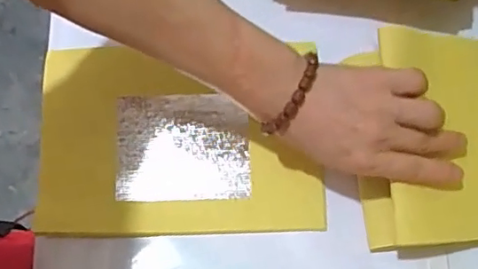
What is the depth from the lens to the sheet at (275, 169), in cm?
45.4
